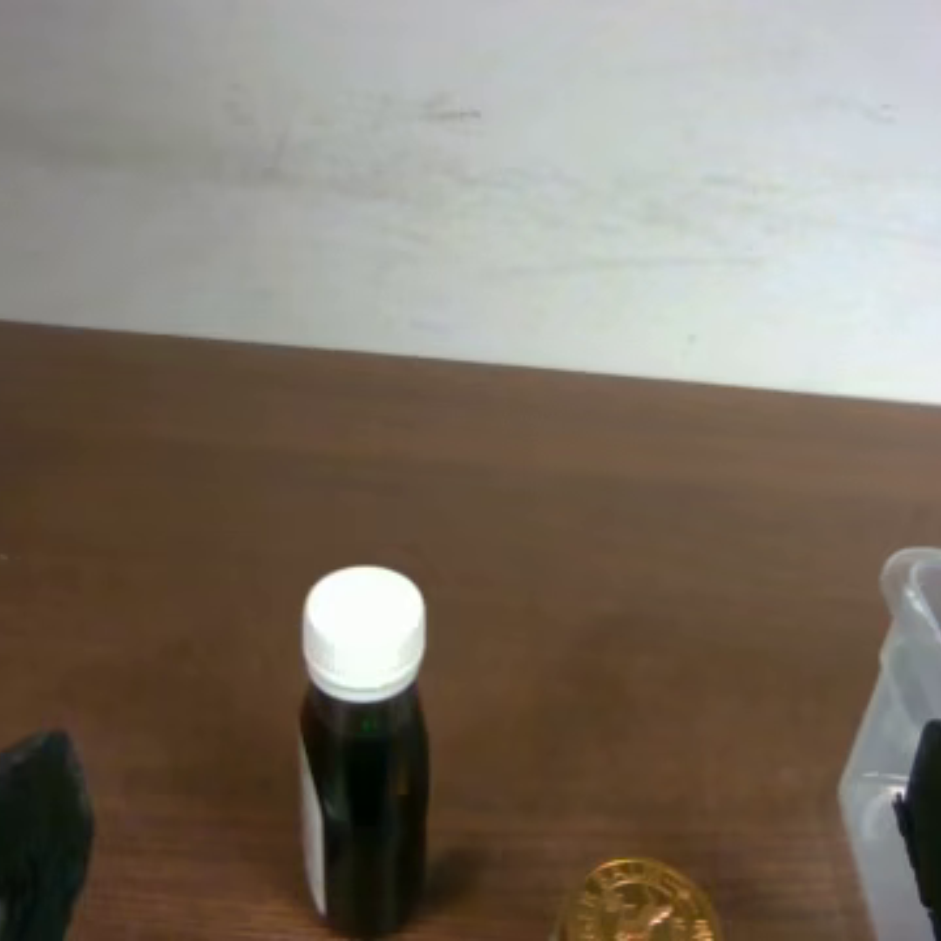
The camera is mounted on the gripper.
- the white cap at pixel (364, 631) offset from the fingertips along pointing direction: 9.4 cm.
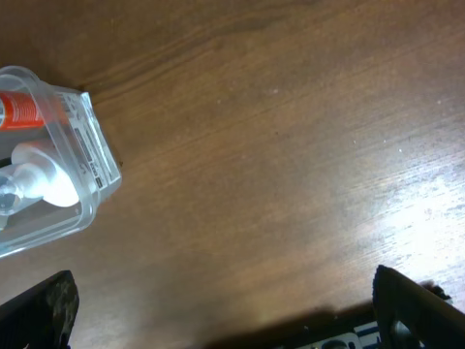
- the container at pixel (90, 144) offset from the fingertips along pointing direction: 20.3 cm.
